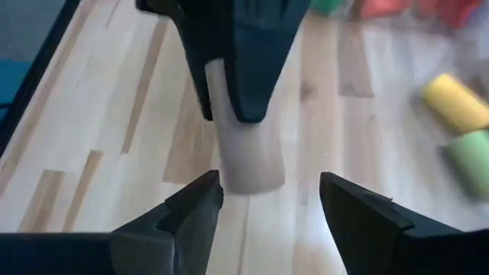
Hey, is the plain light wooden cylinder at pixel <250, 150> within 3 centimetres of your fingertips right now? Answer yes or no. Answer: Yes.
